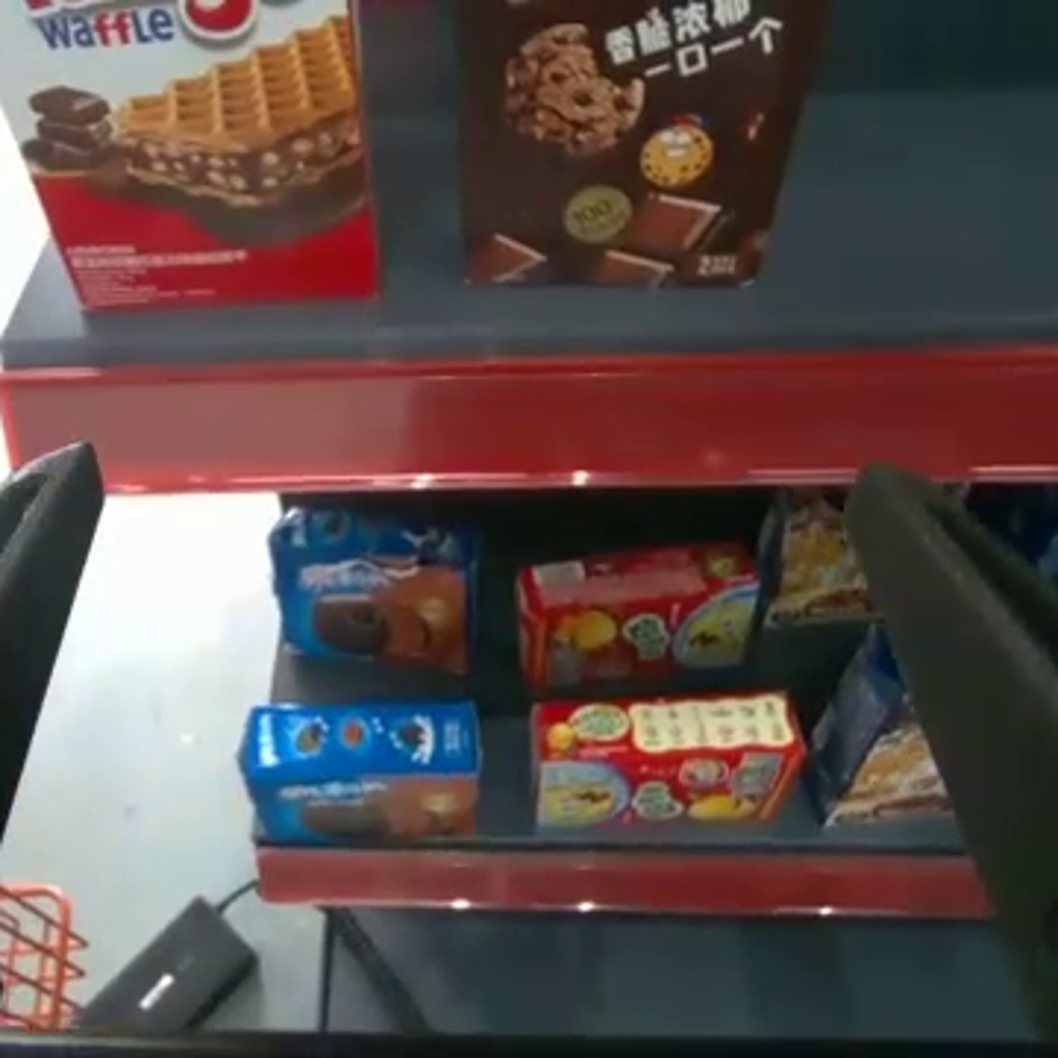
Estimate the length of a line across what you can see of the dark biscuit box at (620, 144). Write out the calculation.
Physical size ≈ 8.0 cm
Edge pixels: (465, 144), (789, 144)
Size in pixels = 789 - 465 = 324 px
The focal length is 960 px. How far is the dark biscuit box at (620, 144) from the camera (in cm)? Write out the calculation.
Depth = focal length * physical size / size in pixels = 960 * 8.0 / 324 = 23.7 cm
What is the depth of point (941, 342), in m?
0.26
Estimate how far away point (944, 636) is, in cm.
10.3
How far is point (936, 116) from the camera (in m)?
0.33
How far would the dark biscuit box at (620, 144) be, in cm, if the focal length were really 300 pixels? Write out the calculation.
Depth = focal length * physical size / size in pixels = 300 * 8.0 / 324 = 7.4 cm
